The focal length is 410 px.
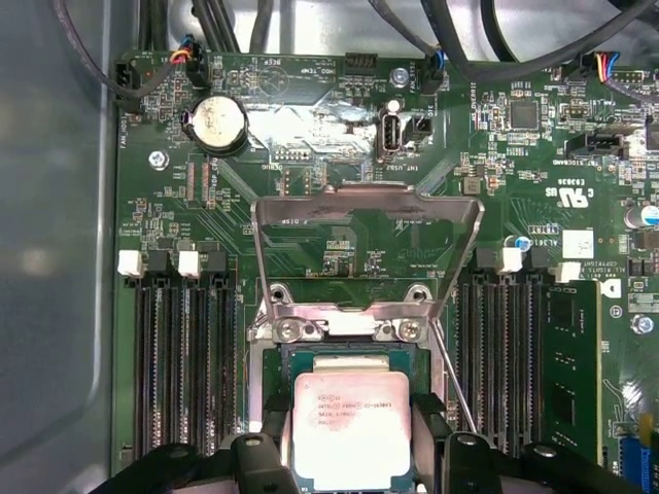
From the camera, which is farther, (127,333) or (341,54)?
(341,54)

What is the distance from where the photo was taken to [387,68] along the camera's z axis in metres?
0.166

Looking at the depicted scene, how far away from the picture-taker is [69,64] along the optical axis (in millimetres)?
132

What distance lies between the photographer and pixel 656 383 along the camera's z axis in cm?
16.6

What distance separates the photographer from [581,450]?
13.7 centimetres

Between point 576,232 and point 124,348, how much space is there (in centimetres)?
18.7

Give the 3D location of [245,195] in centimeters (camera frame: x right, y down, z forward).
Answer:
(-3.3, -2.3, 16.1)

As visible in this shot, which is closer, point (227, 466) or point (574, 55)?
point (227, 466)

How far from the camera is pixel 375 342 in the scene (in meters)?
0.154

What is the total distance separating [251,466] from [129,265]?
0.280 feet

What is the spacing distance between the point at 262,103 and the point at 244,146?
0.062 feet

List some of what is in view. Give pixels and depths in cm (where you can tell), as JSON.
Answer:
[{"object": "cpu", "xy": [351, 418], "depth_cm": 14.5}, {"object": "motherboard", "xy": [484, 206]}, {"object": "hinged load plate", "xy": [367, 206]}, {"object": "socket", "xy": [351, 351], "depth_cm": 15.4}]

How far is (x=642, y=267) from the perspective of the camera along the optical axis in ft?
0.546

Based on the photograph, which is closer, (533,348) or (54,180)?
(54,180)

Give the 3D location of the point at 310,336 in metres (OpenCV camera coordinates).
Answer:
(-0.007, 0.032, 0.155)

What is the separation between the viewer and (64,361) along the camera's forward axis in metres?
0.131

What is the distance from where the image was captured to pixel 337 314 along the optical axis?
0.509 feet

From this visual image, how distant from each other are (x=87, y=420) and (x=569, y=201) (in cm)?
20.4
